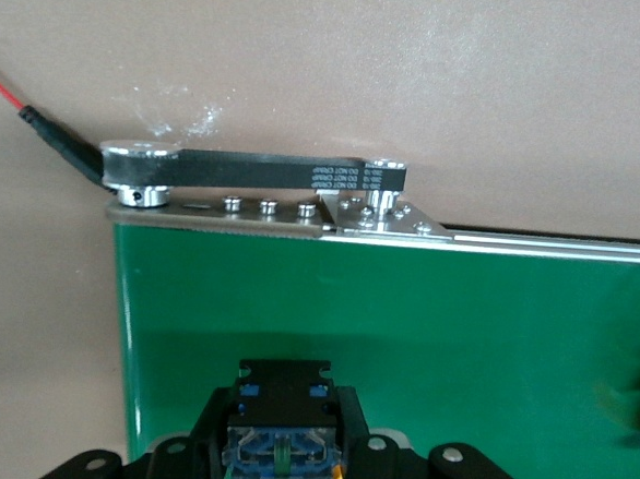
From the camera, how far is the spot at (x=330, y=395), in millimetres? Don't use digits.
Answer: One hundred forty-three millimetres.
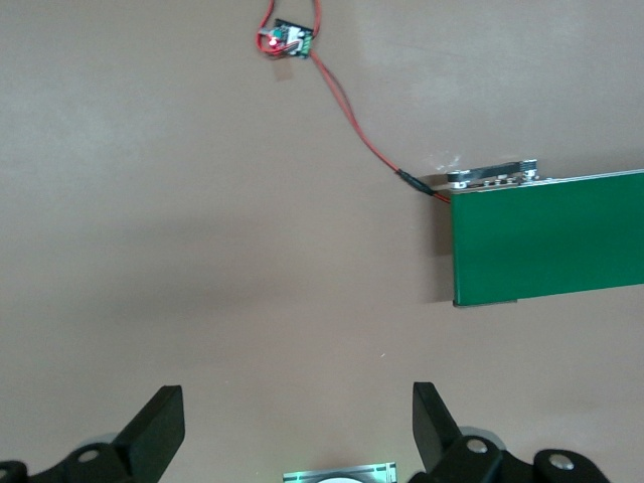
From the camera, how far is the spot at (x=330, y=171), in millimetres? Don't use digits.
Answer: Five hundred thirty-two millimetres.
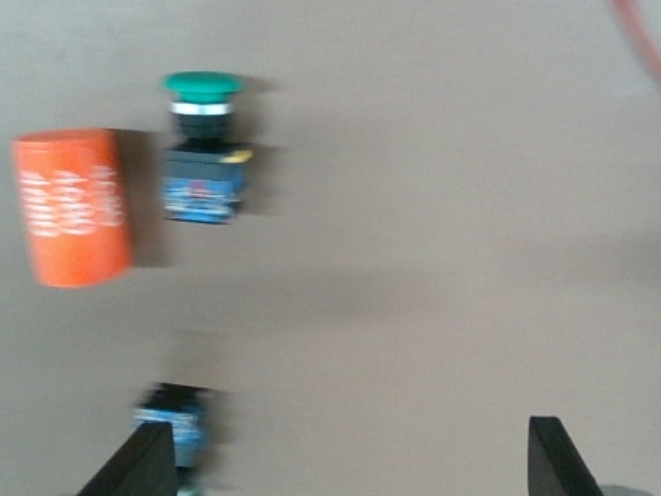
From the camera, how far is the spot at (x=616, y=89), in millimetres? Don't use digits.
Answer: Two hundred ninety-nine millimetres.
